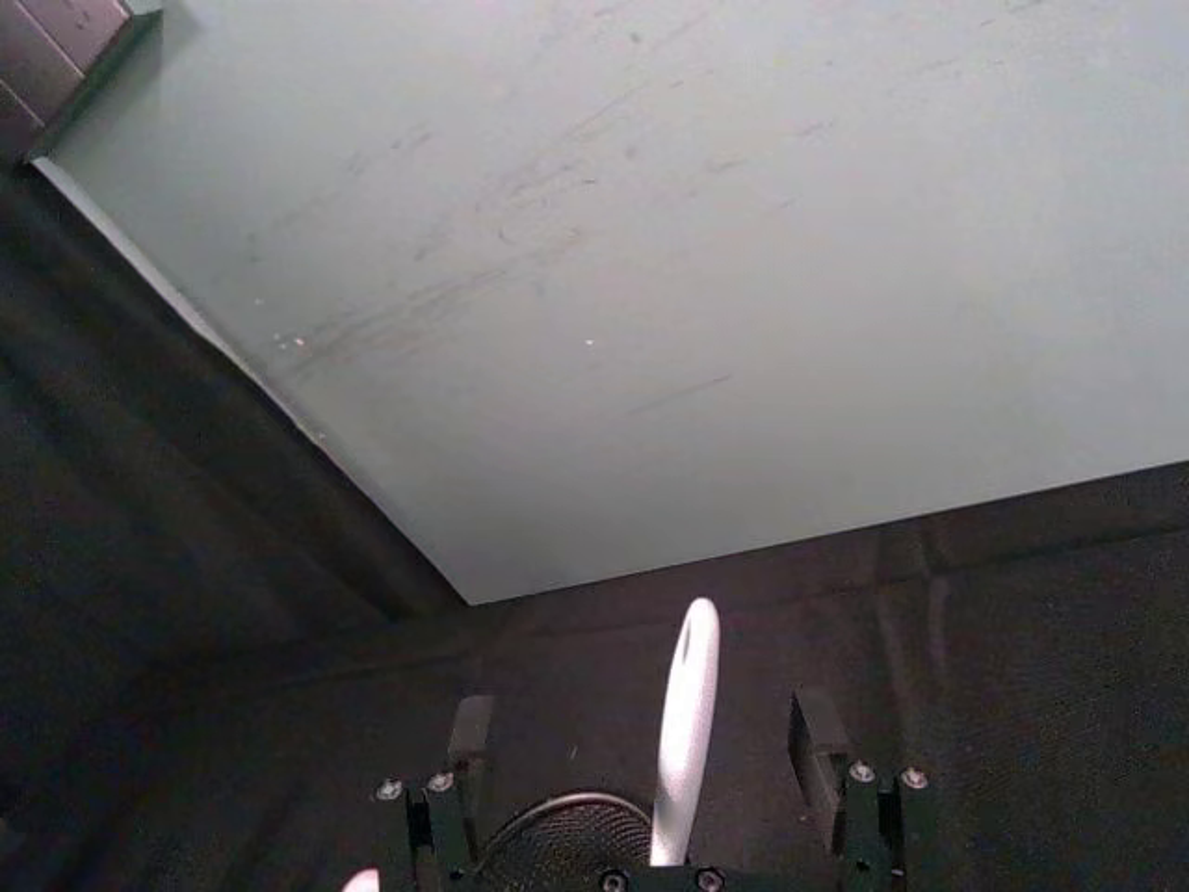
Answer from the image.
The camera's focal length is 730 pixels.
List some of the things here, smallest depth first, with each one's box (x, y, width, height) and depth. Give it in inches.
white plastic handle: [650, 598, 69, 268]; 6.2 in
black mesh strainer: [476, 792, 174, 100]; 9.5 in

